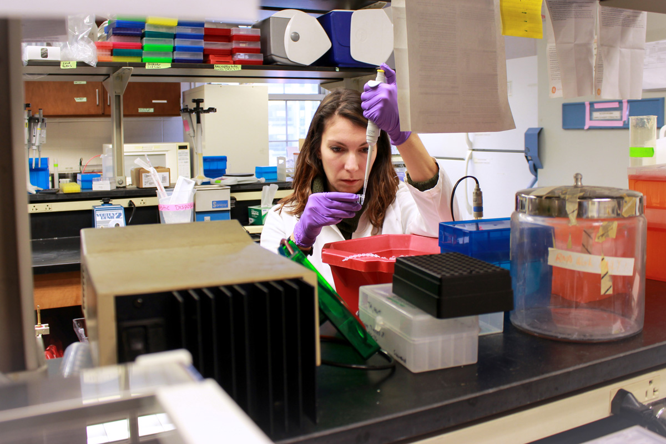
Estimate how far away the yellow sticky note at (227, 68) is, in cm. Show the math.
Endpoints: (213, 67), (241, 67)
Physical span ~ 16.4 cm
Apparent span = 241 - 213 = 28 px
Focal length ~ 520 px
Distance from the camera = focal length * physical span / apparent span = 520 * 16.4 / 28 = 304.6 cm
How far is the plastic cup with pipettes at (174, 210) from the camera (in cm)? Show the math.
Endpoints: (158, 209), (193, 209)
Physical span ~ 19.3 cm
Apparent span = 193 - 158 = 35 px
Distance from the camera = focal length * physical span / apparent span = 520 * 19.3 / 35 = 286.7 cm
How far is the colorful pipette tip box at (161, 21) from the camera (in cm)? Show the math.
Endpoints: (146, 20), (177, 22)
Physical span ~ 18.1 cm
Apparent span = sqrt((177 - 146)**2 + (22 - 20)**2) = 31 px
Distance from the camera = focal length * physical span / apparent span = 520 * 18.1 / 31 = 303.6 cm
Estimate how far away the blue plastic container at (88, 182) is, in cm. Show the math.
Endpoints: (77, 176), (100, 176)
Physical span ~ 14.2 cm
Apparent span = 100 - 77 = 23 px
Distance from the camera = focal length * physical span / apparent span = 520 * 14.2 / 23 = 321.0 cm
